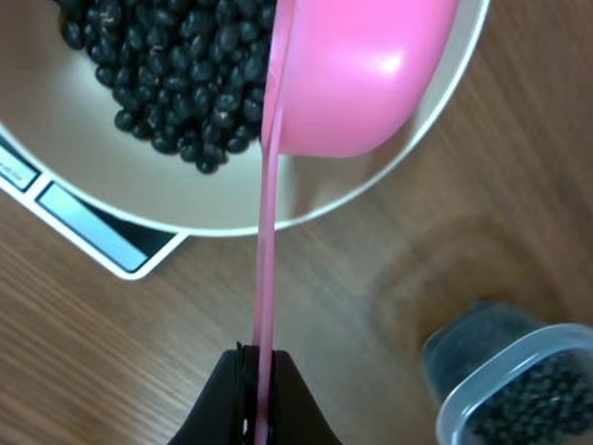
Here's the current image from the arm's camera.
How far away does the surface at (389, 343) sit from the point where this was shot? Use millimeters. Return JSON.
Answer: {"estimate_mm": 311}
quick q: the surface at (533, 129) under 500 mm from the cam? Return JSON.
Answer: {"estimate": true}
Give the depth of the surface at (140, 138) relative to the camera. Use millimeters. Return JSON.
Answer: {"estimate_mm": 170}
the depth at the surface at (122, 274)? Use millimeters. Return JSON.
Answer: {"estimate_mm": 230}
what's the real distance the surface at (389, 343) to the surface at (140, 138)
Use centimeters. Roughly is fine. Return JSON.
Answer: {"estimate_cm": 23}
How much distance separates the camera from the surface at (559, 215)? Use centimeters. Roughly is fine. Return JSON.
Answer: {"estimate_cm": 30}
